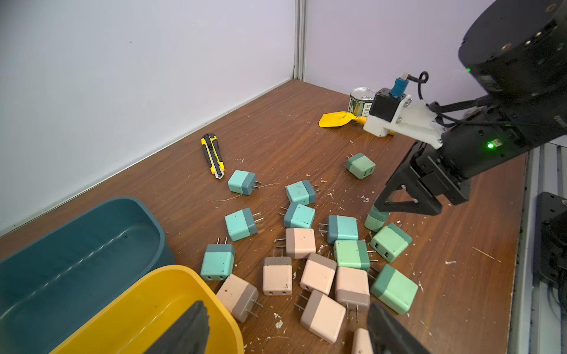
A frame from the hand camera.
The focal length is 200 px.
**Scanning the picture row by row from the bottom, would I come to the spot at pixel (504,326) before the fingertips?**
Yes.

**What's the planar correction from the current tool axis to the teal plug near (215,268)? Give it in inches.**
It's 3.8 in left and 5.1 in down.

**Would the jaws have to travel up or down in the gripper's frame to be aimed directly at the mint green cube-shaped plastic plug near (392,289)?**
It's down in the gripper's frame.

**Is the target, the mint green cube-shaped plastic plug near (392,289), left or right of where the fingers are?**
Right, as far as I can tell.

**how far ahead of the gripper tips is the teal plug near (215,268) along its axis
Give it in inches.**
Around 5.7 in to go.

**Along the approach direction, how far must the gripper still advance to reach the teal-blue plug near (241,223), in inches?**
8.2 in more.

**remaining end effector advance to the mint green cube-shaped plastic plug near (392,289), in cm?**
11.5 cm ahead.

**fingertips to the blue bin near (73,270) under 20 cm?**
No.

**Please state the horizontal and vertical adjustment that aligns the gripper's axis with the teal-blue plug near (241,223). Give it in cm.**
You'd move 7.0 cm left and 10.3 cm down.

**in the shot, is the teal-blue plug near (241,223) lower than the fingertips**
No.

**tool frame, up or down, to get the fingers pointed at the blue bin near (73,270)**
You'd move down.

